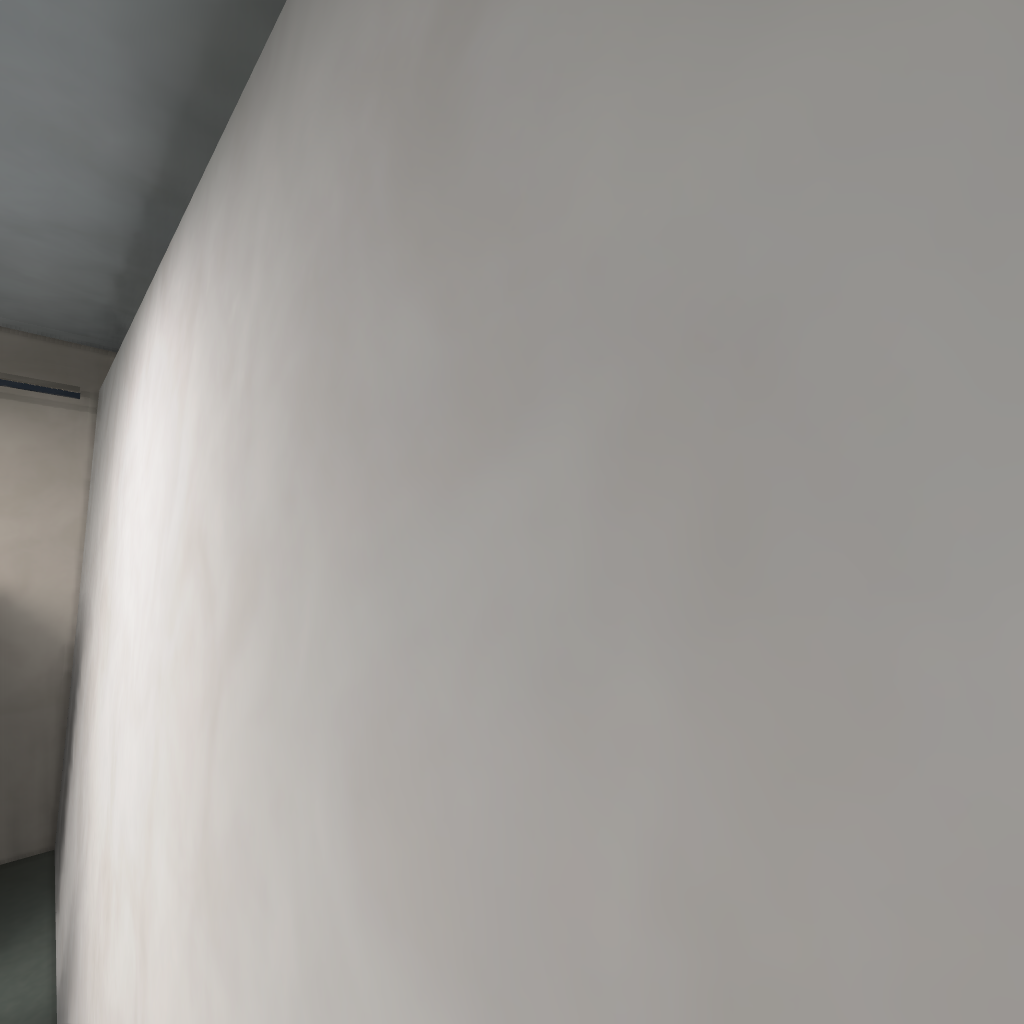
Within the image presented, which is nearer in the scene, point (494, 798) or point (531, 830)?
point (531, 830)

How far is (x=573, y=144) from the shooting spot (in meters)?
0.27

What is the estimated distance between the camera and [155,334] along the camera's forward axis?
4.821 ft

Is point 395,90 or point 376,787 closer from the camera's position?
point 376,787

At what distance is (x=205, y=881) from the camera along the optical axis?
2.231 feet

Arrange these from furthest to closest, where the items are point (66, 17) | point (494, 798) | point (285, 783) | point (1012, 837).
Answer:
point (66, 17)
point (285, 783)
point (494, 798)
point (1012, 837)

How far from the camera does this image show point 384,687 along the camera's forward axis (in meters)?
0.37

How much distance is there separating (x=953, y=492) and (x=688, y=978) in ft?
0.65

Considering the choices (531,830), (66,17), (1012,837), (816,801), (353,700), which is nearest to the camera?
(1012,837)

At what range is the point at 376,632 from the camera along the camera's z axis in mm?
388

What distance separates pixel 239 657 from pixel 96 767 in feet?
5.76

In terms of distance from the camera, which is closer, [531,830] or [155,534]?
[531,830]

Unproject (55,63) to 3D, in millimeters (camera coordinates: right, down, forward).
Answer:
(-1048, -1029, 1164)

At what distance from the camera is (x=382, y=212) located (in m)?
0.43

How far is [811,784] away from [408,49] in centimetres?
56.7

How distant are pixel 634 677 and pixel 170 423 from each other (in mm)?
1288

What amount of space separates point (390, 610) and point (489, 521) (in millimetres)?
127

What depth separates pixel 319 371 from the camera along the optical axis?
20.19 inches

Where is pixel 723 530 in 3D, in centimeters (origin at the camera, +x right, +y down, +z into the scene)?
(8.1, 0.7, 19.5)

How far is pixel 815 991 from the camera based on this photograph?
0.16 m

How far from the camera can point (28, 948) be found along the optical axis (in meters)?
2.56

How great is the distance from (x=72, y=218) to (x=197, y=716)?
2025 mm

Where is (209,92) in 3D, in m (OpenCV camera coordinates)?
(-0.724, -1.004, 1.215)
